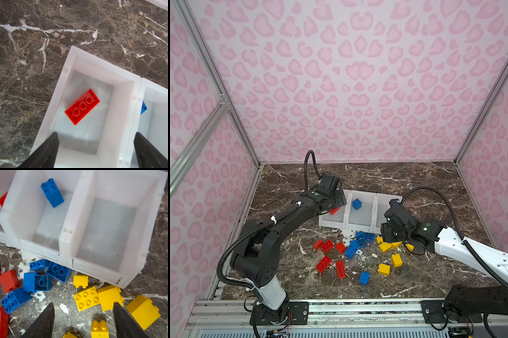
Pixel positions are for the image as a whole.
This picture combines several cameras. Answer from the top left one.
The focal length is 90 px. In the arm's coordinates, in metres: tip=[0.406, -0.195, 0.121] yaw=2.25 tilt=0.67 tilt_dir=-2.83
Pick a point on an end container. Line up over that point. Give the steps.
End container: at (72, 58)
Going straight down, the gripper lands at: (82, 120)
Error right in the picture ≈ -0.022 m
Error up in the picture ≈ 0.089 m
Picture right, in the arm's axes = (cos(yaw), sin(yaw)) = (cos(2.25), sin(2.25)) = (-0.628, 0.778)
Picture up, in the arm's axes = (-sin(yaw), cos(yaw)) = (-0.778, -0.628)
Move = error right * picture right + error up * picture up = -0.022 * (-0.628, 0.778) + 0.089 * (-0.778, -0.628) = (-0.055, -0.073) m
New position = tip + move = (0.406, -0.195) + (-0.055, -0.073) = (0.351, -0.268) m
Distance to move = sqrt((-0.055)^2 + (-0.073)^2) = 0.091 m
Already lined up (within 0.02 m)? 0.091 >= 0.02, so no
